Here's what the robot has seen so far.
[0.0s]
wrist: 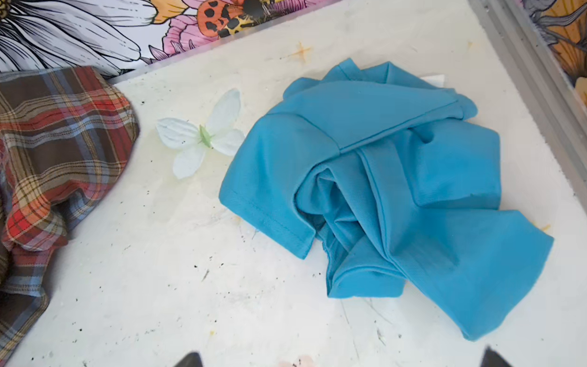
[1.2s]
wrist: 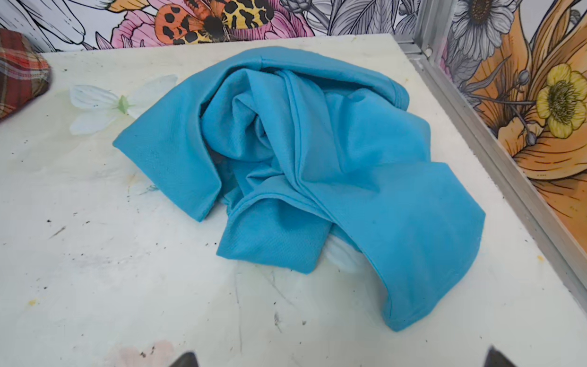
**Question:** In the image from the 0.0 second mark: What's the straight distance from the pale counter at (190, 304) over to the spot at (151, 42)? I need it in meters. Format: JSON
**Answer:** {"result_m": 0.31}

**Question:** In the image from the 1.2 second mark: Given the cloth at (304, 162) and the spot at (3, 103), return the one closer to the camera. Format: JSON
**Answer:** {"result": "cloth at (304, 162)"}

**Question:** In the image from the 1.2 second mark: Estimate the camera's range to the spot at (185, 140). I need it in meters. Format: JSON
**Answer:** {"result_m": 0.25}

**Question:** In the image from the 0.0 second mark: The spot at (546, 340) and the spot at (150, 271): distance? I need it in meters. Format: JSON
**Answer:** {"result_m": 0.36}

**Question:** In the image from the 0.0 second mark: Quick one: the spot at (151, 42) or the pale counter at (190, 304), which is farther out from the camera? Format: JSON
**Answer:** {"result": "spot at (151, 42)"}

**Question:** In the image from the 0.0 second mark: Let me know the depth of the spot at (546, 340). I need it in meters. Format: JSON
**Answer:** {"result_m": 0.23}

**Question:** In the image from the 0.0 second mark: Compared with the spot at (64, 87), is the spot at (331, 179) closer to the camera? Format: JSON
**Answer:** {"result": true}

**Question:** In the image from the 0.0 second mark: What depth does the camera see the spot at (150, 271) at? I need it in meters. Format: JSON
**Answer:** {"result_m": 0.34}

